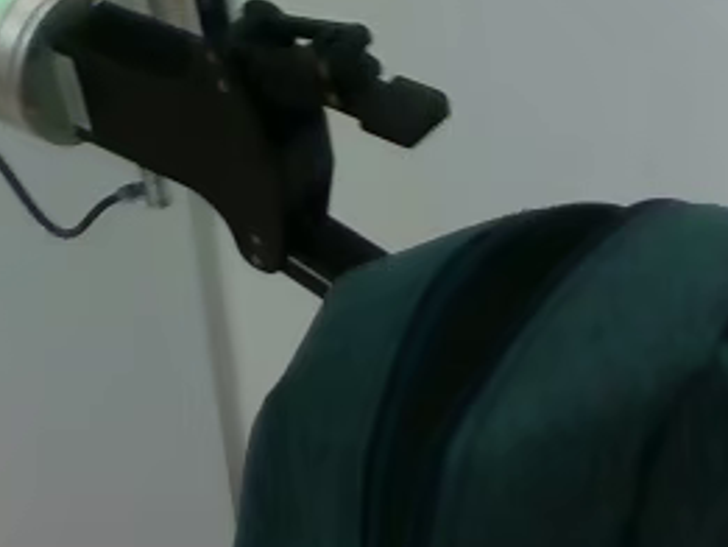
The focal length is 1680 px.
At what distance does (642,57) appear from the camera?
79.9cm

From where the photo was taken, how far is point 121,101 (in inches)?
22.70

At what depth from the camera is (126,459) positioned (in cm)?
128.6

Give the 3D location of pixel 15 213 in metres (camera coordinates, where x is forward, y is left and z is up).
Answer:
(1.256, 0.262, 0.045)

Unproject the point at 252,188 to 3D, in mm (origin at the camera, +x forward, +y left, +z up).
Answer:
(562, 37, 28)

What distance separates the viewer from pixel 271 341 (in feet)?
3.99

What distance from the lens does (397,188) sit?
1.01m

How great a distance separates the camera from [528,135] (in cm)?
88.6

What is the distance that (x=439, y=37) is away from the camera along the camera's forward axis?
37.20 inches

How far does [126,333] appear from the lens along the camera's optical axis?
1.28 metres

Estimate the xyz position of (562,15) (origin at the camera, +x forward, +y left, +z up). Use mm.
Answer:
(846, -98, 129)

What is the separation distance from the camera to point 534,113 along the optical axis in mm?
880
